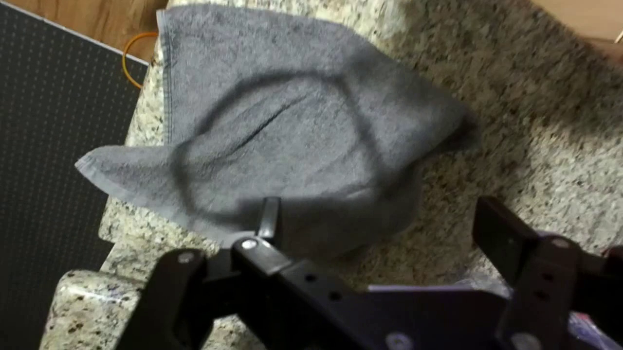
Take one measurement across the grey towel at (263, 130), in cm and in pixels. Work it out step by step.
Physical size ≈ 34.1 cm
Opposite edges: (164, 76), (414, 212)
Size in pixels = √((414 - 164)² + (212 - 76)²) = 285 px
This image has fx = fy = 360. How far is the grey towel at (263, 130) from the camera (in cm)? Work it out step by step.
Depth = focal length × physical size / size in pixels = 360 × 34.1 / 285 = 43.1 cm
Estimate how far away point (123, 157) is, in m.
0.41
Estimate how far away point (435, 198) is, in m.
0.52
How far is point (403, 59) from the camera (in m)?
0.42
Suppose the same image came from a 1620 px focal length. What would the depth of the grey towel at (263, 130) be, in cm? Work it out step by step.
Depth = focal length × physical size / size in pixels = 1620 × 34.1 / 285 = 193.8 cm
